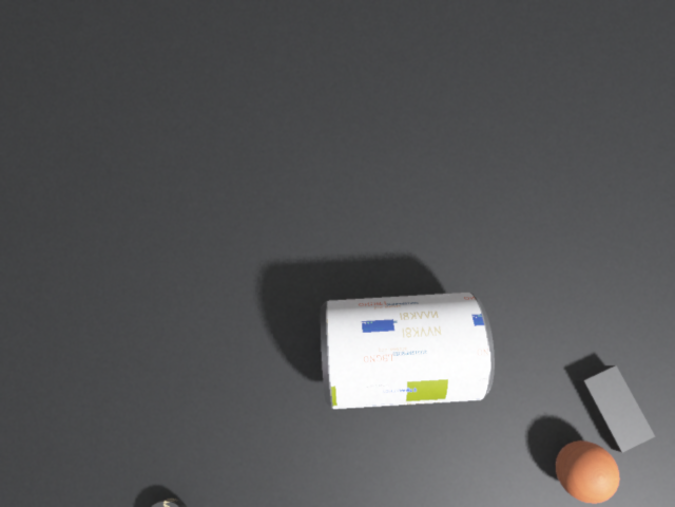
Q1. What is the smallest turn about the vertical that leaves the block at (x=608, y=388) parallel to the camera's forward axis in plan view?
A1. 21°.

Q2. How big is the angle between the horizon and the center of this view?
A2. 77°.

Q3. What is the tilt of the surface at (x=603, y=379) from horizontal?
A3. 1°.

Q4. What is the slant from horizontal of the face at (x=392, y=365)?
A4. 17°.

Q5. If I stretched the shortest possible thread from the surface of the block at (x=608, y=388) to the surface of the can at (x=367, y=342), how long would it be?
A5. 8.0 centimeters.

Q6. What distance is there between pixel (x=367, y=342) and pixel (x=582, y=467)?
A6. 17.0 centimeters.

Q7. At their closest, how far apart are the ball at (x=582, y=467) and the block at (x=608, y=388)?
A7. 1.2 centimeters.

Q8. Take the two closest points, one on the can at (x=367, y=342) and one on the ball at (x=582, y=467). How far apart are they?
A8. 7.1 centimeters.

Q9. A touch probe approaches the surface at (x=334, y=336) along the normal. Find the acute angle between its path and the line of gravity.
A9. 15°.

